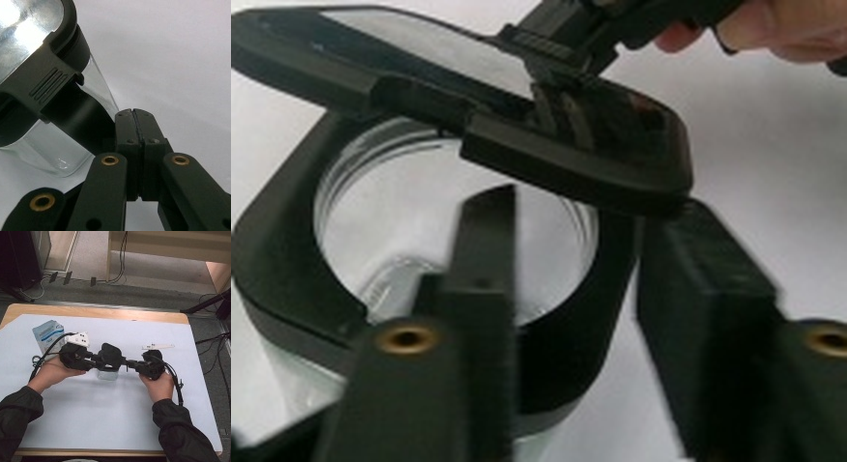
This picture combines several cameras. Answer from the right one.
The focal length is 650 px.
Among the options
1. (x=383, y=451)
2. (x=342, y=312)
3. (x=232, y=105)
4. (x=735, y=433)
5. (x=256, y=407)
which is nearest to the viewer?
(x=383, y=451)

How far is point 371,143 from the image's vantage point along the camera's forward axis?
13.9cm

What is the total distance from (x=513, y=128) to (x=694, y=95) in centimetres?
20.1

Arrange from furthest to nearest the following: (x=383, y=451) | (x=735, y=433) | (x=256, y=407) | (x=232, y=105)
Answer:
(x=232, y=105), (x=256, y=407), (x=735, y=433), (x=383, y=451)

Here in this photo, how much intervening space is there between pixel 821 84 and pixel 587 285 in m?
0.255

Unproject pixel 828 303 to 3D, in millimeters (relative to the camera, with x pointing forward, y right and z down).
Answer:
(235, 104, 26)

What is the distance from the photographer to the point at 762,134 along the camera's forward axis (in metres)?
0.285

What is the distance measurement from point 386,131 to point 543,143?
0.045m

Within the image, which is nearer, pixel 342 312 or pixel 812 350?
pixel 812 350

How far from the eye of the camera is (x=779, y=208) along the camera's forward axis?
26.0cm

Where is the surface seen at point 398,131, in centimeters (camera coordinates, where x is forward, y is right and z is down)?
(14.2, -3.1, -2.2)

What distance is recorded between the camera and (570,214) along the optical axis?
0.144m

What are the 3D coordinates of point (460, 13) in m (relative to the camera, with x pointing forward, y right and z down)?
(0.301, -0.037, -0.102)

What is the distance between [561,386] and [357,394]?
0.151ft

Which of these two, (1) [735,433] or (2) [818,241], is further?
(2) [818,241]

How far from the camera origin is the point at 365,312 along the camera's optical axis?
0.113 m

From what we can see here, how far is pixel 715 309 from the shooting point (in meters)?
0.079

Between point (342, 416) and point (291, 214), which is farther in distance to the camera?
point (291, 214)

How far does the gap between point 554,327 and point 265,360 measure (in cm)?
11.2

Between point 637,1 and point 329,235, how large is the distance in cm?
10.2

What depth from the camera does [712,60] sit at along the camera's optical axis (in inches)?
12.24

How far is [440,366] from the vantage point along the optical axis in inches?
2.73

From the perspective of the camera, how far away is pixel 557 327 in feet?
0.381
